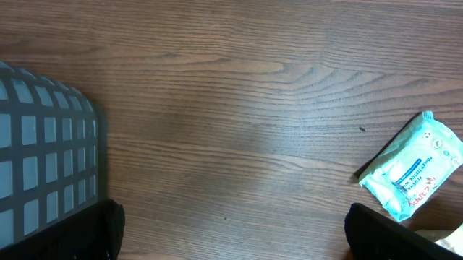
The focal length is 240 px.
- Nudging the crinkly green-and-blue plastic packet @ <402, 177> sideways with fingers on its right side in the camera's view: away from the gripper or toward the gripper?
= toward the gripper
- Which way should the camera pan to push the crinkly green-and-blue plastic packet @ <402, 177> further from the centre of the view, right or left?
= left
